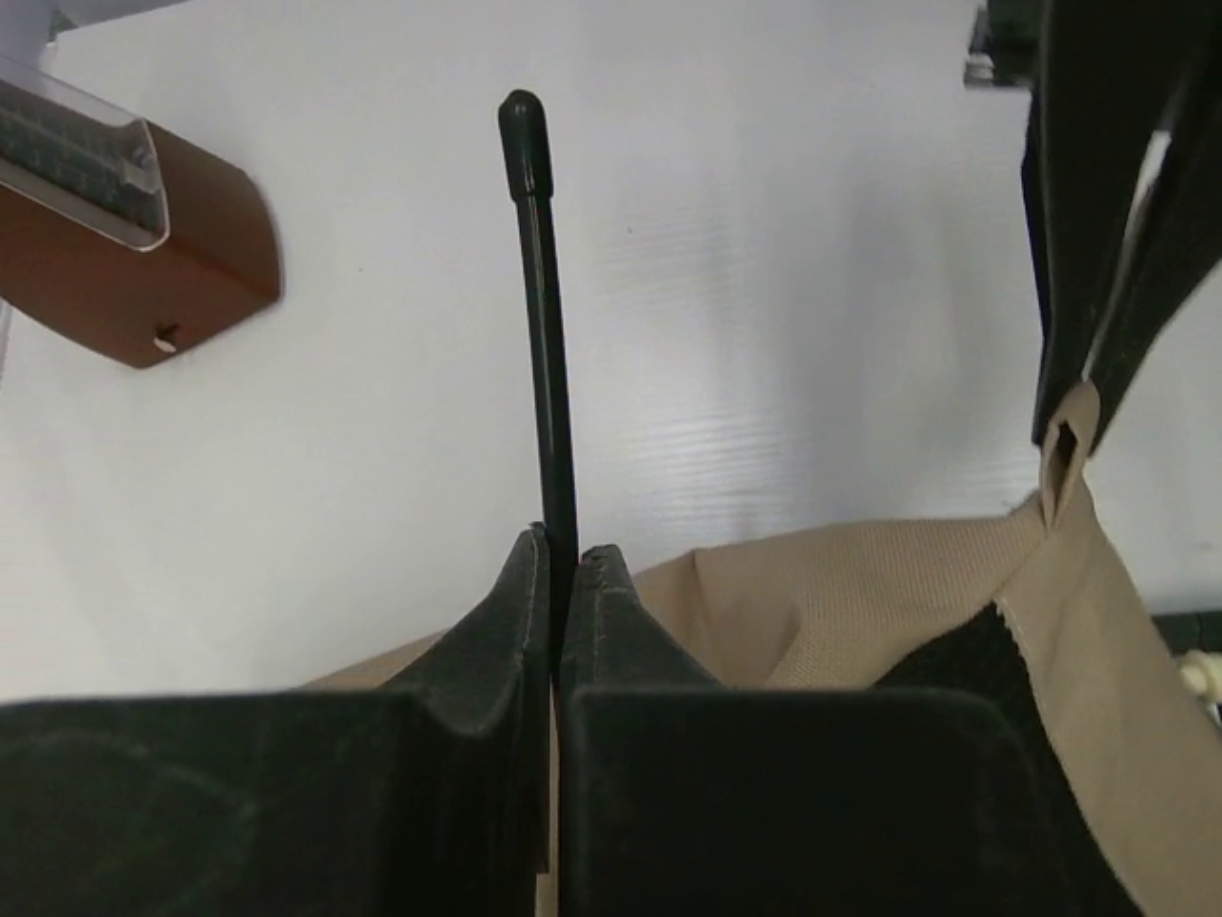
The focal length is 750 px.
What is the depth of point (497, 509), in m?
0.355
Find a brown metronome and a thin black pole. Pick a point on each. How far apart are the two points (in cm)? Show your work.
Brown metronome: at (138, 243), depth ≈ 34.4 cm
Thin black pole: at (524, 125), depth ≈ 11.2 cm
Gap in the image plane ≈ 21.5 cm
Depth gap = 34.4 - 11.2 = 23.2 cm
Distance = sqrt(gap in the image plane^2 + depth gap^2) = sqrt(21.5^2 + 23.2^2) = 31.6 cm
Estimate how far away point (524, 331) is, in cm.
37.3
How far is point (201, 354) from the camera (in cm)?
41.5
